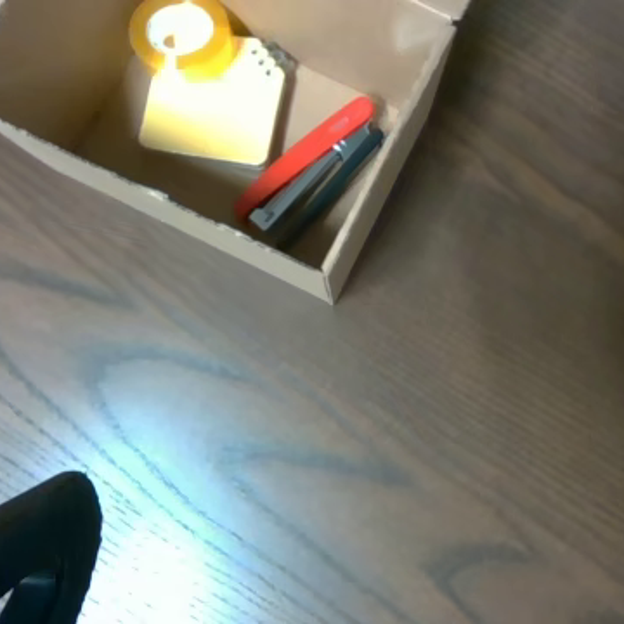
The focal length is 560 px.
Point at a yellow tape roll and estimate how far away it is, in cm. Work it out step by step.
Pixel: (182, 40)
Opposite edges: (130, 39), (234, 39)
Apparent size = 234 - 130 = 104 px
Physical size: about 5.9 cm
Depth = focal length * physical size / apparent size = 560 * 5.9 / 104 = 31.8 cm
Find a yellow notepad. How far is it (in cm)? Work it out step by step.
Pixel: (208, 118)
Opposite edges: (151, 83), (280, 109)
Apparent size = sqrt((280 - 151)^2 + (109 - 83)^2) = 132 px
Physical size: about 8.0 cm
Depth = focal length * physical size / apparent size = 560 * 8.0 / 132 = 33.9 cm
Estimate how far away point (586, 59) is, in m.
0.364
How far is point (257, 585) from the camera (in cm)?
31.9
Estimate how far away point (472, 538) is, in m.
0.326
